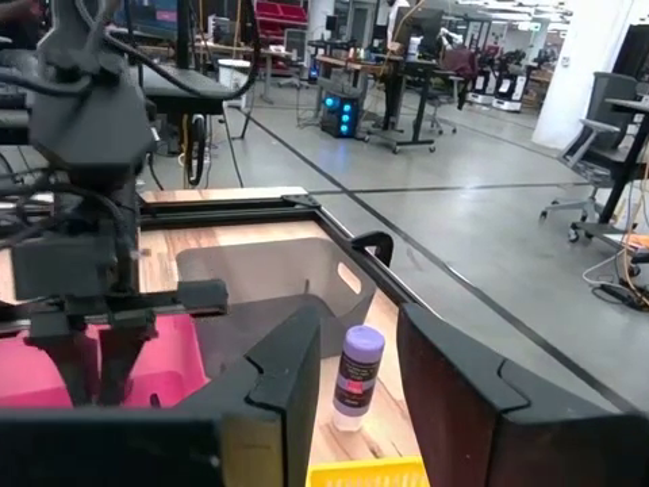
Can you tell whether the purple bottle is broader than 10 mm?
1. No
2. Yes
2

